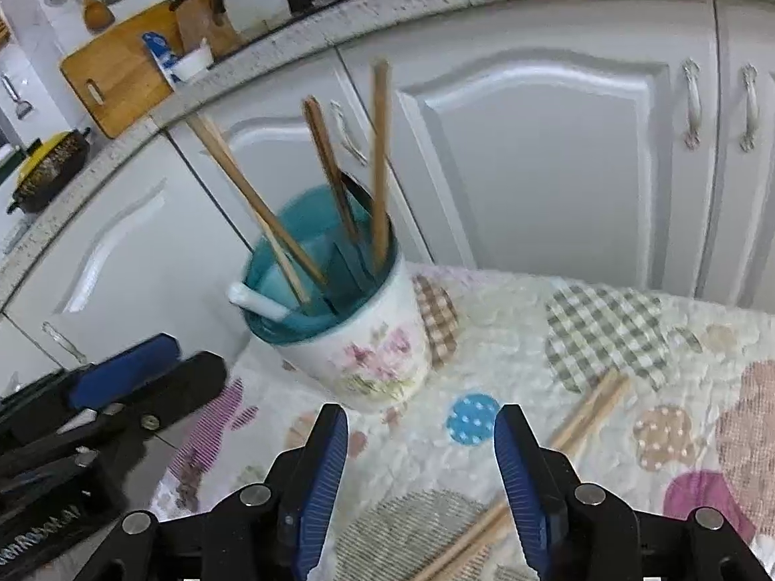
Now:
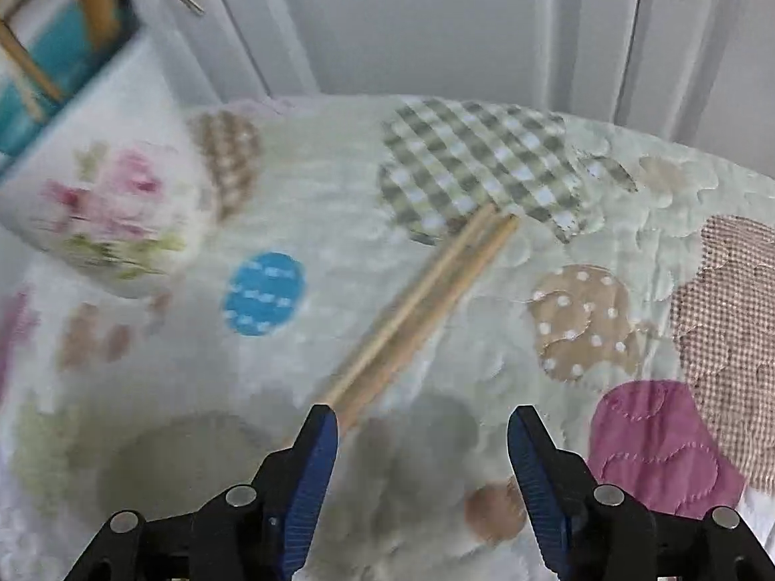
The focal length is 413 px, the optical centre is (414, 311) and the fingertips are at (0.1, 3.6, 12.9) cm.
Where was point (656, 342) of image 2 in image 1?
[705, 448]
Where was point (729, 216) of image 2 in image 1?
[762, 361]
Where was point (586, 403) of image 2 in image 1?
[662, 484]
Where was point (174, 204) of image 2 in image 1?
[414, 358]
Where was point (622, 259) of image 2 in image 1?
[688, 400]
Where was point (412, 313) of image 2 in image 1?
[569, 435]
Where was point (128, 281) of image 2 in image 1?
[371, 403]
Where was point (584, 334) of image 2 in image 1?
[663, 445]
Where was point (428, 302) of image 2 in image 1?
[578, 429]
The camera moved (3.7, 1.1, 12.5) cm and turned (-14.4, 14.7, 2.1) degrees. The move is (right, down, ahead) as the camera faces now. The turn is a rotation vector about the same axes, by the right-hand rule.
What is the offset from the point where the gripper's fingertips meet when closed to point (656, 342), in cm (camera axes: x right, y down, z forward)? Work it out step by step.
In image 1: (705, 448)
Lens distortion: too large to triangulate
Depth ≈ 14.2 cm
Right of the camera ≈ 9.5 cm
Down from the camera ≈ 1.2 cm
Offset = (right, down, depth) - fingertips = (9.5, 1.2, 14.2) - (0.1, 3.6, 12.9) = (9.4, -2.4, 1.3) cm
Between the fingers? no
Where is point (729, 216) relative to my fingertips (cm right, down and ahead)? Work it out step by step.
In image 1: (762, 361)
Lens distortion: too large to triangulate
Depth ≈ 15.7 cm
Right of the camera ≈ 15.6 cm
Down from the camera ≈ -4.8 cm
Offset = (right, down, depth) - fingertips = (15.6, -4.8, 15.7) - (0.1, 3.6, 12.9) = (15.5, -8.4, 2.8) cm
Between the fingers? no
